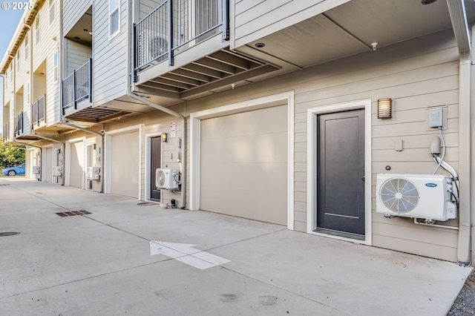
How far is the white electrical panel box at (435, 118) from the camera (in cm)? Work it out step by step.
Opposite edges: (435, 107), (435, 127)
Actual size ≈ 22.9 cm
Size in pixels = 127 − 107 = 20 px
Focal length ≈ 300 px
Distance from the camera = focal length × actual size / size in pixels = 300 × 22.9 / 20 = 343.5 cm
